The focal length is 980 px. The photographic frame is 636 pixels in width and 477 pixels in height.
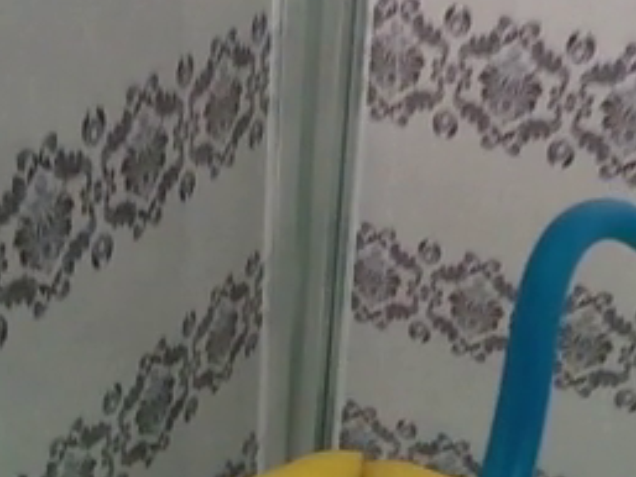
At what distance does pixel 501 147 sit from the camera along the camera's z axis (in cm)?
48.1

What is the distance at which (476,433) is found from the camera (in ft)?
1.912

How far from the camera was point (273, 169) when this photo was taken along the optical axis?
503mm

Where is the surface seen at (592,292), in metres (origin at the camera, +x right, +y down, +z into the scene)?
(0.141, 0.028, 0.500)

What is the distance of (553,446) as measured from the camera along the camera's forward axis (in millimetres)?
561

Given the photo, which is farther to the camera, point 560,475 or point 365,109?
point 560,475

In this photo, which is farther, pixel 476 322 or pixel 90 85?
pixel 476 322

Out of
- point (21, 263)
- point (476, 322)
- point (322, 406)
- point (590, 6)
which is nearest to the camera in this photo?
point (21, 263)

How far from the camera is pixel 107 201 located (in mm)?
384

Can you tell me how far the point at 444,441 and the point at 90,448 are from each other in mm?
242

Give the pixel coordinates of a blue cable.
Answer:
[538,300]

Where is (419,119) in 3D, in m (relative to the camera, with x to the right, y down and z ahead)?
(0.052, -0.061, 0.495)

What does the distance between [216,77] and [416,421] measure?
0.888ft

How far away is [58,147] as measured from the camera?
34.5 centimetres

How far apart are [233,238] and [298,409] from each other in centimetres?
15.6

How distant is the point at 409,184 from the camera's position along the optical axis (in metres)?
0.518

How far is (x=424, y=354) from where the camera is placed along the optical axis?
1.874 ft

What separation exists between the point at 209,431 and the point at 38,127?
0.256 metres
